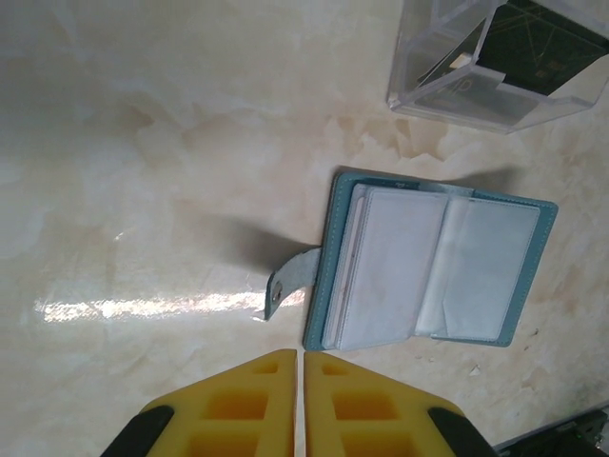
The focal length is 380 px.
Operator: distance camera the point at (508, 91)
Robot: 0.178 meters
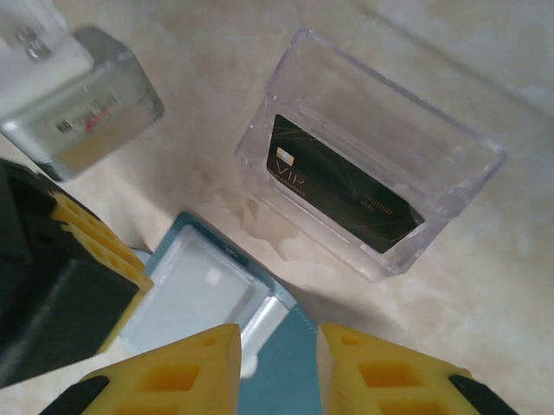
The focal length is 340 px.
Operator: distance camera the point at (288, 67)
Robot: 0.215 meters
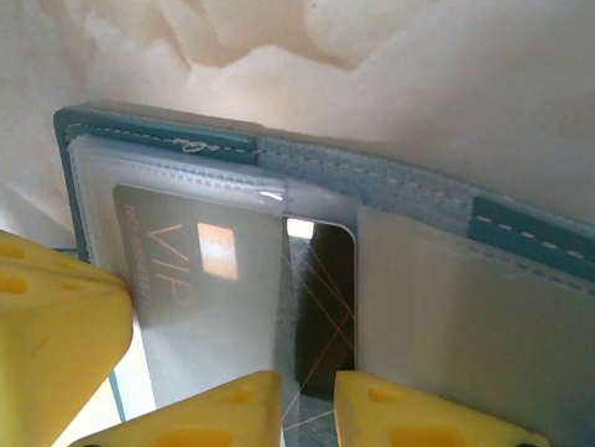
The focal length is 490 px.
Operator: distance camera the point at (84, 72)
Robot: 0.110 meters
